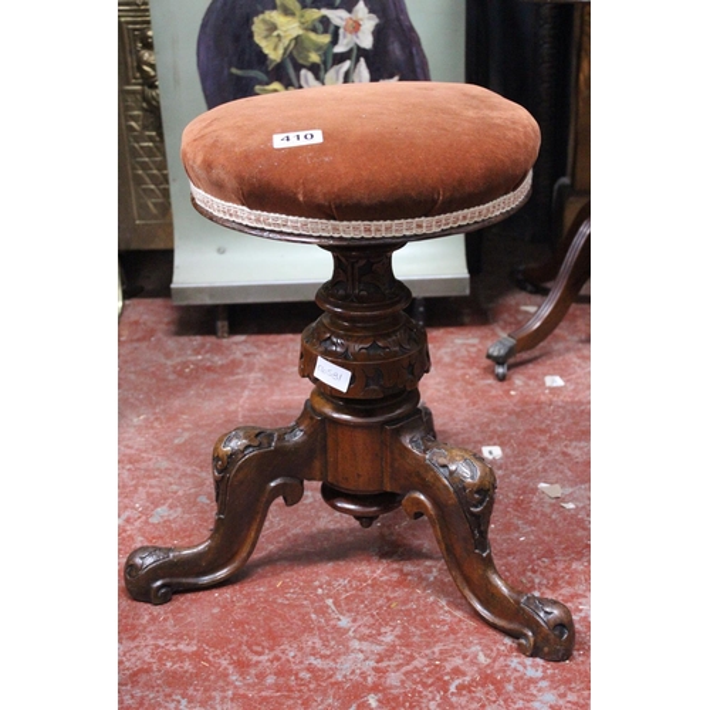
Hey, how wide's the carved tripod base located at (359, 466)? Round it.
0.4 m or so.
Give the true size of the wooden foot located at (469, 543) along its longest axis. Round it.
It measures roughly 0.3 m.
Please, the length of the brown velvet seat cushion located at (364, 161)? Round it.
Approximately 0.3 m.
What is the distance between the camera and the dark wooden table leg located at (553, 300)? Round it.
Somewhere near 2.1 m.
